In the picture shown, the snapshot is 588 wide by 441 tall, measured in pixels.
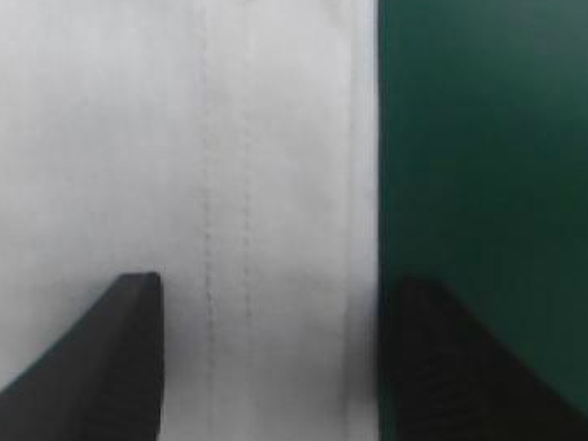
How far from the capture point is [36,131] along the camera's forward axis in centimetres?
11.6

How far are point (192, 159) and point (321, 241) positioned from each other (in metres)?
0.02

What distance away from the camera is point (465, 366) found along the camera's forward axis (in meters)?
0.10

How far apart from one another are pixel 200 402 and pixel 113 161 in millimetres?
43

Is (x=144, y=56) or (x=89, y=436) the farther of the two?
(x=144, y=56)

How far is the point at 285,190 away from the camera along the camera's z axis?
11.7 cm

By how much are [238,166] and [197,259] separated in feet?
0.05

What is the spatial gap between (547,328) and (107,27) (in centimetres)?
7.6

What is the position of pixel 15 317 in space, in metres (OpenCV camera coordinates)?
(-0.044, 0.015, 0.129)

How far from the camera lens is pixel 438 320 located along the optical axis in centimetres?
10.6

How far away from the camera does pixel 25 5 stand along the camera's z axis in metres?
0.11

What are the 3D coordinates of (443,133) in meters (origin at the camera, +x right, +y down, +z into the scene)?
(0.020, -0.012, 0.110)

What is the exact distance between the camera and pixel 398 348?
12.0 cm

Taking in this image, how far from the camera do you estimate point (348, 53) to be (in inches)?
4.25

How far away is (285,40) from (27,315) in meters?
0.06

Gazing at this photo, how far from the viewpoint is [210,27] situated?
10.8cm

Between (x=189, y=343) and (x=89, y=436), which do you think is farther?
(x=189, y=343)

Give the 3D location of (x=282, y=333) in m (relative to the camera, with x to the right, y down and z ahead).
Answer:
(-0.002, 0.017, 0.128)

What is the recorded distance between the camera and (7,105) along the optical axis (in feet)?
0.38
